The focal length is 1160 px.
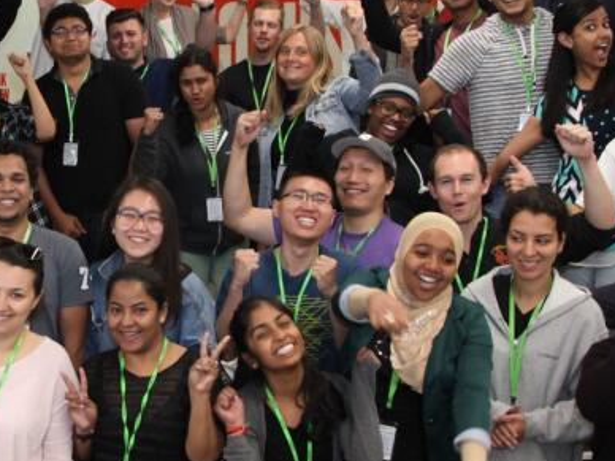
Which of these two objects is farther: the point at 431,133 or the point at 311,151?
the point at 431,133

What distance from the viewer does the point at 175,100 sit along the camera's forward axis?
4.63 m

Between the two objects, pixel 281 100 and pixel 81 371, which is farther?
pixel 281 100

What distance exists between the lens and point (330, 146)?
159 inches

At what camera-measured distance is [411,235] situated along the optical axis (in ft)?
10.1

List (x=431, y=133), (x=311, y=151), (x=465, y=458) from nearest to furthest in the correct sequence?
1. (x=465, y=458)
2. (x=311, y=151)
3. (x=431, y=133)

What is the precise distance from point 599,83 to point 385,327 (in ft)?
5.64

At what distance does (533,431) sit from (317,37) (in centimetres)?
201

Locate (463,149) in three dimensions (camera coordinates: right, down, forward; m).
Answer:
(0.46, -0.24, 3.66)

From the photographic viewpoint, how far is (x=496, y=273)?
342 centimetres

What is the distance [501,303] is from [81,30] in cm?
228

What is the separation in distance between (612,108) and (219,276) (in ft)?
4.91

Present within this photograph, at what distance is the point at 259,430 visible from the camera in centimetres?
291

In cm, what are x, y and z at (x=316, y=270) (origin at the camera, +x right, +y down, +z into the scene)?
(2, 11, 328)

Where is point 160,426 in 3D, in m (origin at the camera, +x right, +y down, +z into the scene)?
(-0.37, 0.49, 2.87)

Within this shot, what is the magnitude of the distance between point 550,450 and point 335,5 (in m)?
3.66

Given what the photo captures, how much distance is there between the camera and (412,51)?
18.8ft

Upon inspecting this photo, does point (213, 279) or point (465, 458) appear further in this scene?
point (213, 279)

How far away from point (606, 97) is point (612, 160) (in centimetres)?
41

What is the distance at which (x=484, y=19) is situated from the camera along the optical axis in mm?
5316

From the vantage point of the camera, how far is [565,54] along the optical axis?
435 cm

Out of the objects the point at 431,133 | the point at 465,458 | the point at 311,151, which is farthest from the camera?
the point at 431,133

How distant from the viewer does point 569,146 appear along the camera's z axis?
12.4 feet
